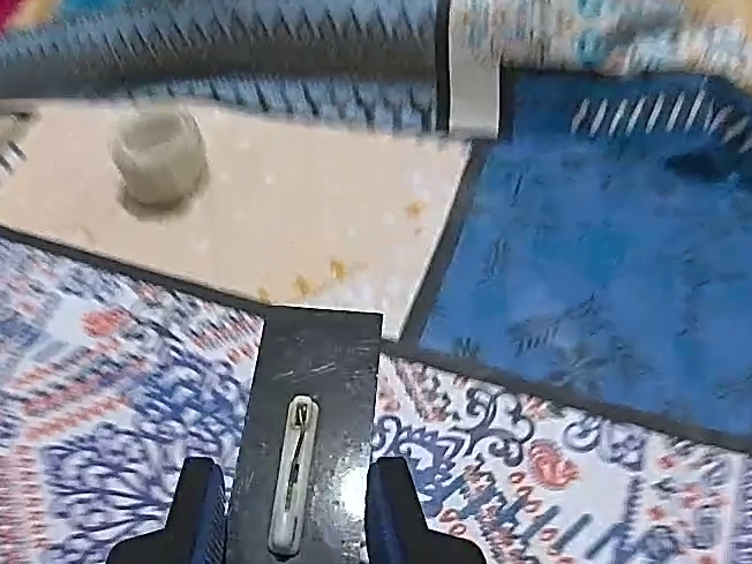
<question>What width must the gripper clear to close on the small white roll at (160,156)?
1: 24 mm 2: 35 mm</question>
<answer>2</answer>
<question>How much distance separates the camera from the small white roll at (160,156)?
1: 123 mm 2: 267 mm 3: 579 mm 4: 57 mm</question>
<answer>2</answer>
